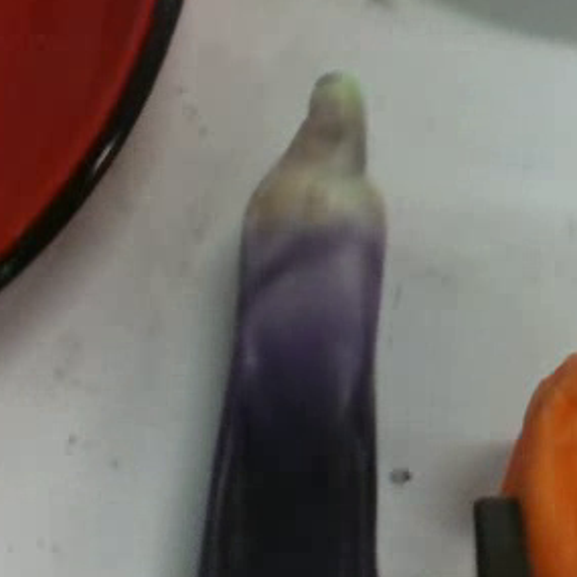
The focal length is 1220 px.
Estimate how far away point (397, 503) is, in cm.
26.4
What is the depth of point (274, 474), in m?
0.241
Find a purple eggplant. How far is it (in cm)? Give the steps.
Location: (296, 442)
Edges: (224, 396), (375, 407)
Size in the image = √((375 - 224)² + (407 - 396)²) = 151 px
Real size ≈ 3.0 cm
Depth = focal length · real size / size in the image = 1220 · 3.0 / 151 = 24.2 cm
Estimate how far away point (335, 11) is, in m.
0.280
